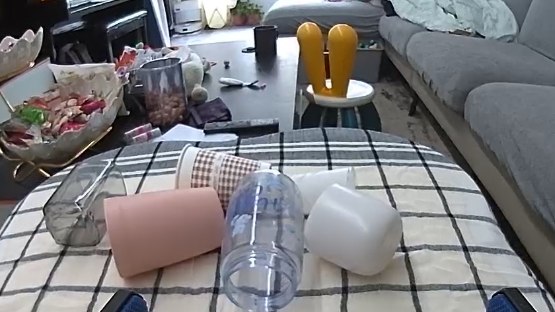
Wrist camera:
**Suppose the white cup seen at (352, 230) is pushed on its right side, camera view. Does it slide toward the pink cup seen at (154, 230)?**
Yes

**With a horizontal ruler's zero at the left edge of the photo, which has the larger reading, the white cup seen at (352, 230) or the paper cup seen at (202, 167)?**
The white cup

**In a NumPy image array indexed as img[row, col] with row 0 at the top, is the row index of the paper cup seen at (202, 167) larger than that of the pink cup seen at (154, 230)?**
No

